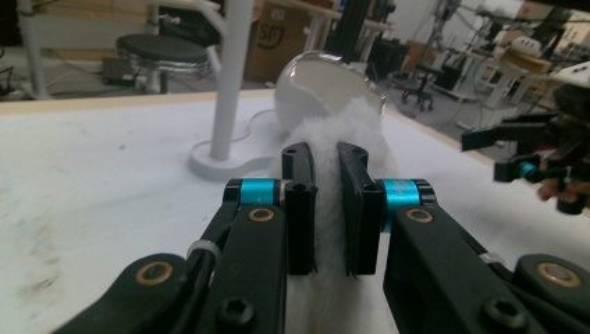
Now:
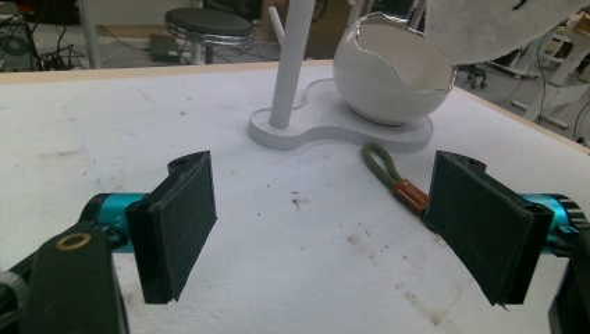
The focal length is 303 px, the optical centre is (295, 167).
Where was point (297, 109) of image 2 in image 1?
[239, 140]
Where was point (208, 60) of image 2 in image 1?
[162, 86]
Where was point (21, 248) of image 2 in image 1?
out of view
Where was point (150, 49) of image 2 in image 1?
[103, 72]
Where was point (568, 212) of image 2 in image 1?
on the gripper
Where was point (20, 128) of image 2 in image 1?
out of view
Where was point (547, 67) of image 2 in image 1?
[484, 91]
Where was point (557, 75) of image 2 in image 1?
[490, 99]
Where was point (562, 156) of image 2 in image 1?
[484, 176]
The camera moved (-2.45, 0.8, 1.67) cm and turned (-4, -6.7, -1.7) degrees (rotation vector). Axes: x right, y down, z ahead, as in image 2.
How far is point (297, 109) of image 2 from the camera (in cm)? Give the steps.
In image 1: (239, 140)
Lens distortion: small
Without the rotation = (239, 140) rotated by (4, 6.7, 1.7) degrees = (276, 118)
Disparity in x = 276 − 297 = -21 px
Pixels from centre = 276 − 295 = -19 px
Depth = (focal length × move right − pixels from centre × move ahead) / disparity = (303 × (-2.45) − (-19) × 1.67) / (-21) = (-742.35 − (-31.73)) / (-21) = -710.62 / (-21) = 33.8 cm
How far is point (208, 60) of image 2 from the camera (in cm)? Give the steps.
In image 1: (162, 86)
Lens distortion: small
Without the rotation = (162, 86) rotated by (4, 6.7, 1.7) degrees = (203, 64)
Disparity in x = 203 − 208 = -5 px, too small to triangulate
Depth ≈ 123.0 cm
